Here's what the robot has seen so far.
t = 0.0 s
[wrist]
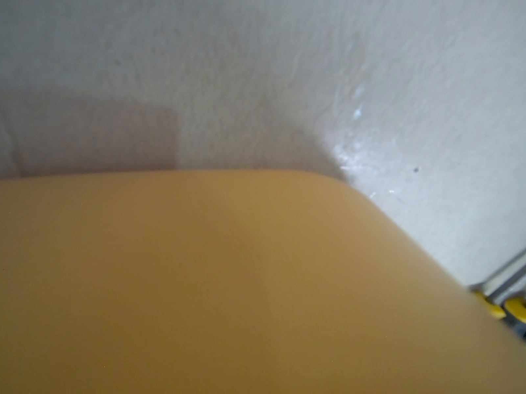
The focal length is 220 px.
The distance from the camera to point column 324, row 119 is 6.0 cm.
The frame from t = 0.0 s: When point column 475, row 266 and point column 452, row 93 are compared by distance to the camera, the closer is point column 452, row 93.
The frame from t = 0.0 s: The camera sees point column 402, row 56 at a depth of 5.3 cm.
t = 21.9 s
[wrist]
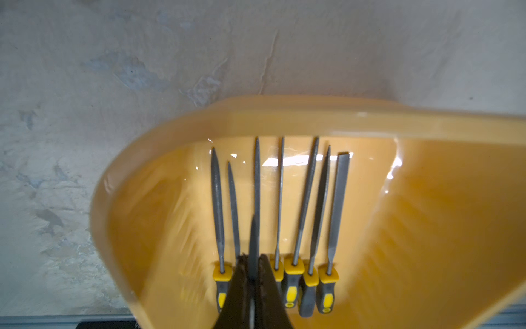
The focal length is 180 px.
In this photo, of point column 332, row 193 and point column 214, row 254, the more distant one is point column 214, row 254.
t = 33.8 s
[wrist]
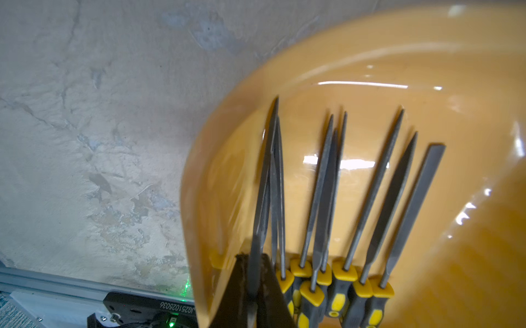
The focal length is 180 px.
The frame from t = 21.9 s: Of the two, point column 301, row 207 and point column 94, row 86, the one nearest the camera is point column 94, row 86.
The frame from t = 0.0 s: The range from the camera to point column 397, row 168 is 7.1 cm.
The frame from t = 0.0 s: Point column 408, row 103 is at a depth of 6.0 cm.
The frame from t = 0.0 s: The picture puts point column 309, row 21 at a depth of 4.8 cm.
